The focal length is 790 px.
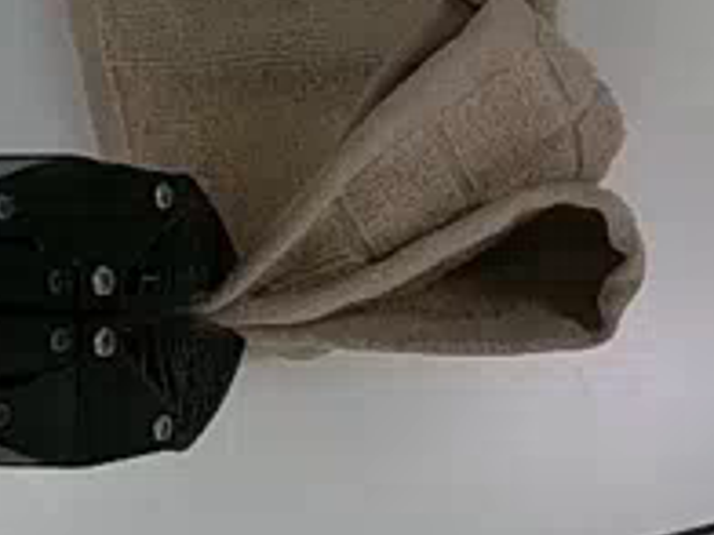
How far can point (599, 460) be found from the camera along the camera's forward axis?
0.41 meters

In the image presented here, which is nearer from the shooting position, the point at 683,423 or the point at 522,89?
the point at 522,89

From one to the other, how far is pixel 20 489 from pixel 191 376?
20.3 centimetres

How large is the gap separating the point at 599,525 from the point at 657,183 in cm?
20.4

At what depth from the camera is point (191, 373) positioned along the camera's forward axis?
189mm

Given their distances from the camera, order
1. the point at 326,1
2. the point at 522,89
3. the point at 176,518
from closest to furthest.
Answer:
the point at 522,89 < the point at 326,1 < the point at 176,518

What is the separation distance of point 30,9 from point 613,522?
371mm

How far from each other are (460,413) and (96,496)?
0.539 feet

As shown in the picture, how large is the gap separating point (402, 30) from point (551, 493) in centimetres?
25.3

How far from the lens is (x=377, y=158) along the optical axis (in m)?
0.19

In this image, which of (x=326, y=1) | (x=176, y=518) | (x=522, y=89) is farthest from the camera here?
(x=176, y=518)

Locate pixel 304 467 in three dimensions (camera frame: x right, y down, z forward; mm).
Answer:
(-23, 94, 376)

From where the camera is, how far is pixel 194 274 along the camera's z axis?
0.622ft

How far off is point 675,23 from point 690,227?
97 millimetres

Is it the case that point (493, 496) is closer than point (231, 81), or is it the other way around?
point (231, 81)

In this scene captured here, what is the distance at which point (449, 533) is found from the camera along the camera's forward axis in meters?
0.41

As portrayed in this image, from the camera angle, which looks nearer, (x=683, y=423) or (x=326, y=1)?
(x=326, y=1)

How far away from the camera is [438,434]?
15.08 inches

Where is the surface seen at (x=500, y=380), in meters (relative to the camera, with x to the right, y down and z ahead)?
(0.070, 0.055, 0.378)

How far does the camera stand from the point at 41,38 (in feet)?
0.95

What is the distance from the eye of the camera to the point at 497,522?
1.353 feet

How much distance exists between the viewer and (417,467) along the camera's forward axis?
388 mm

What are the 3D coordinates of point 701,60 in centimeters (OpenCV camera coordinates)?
(15.1, -9.2, 33.1)
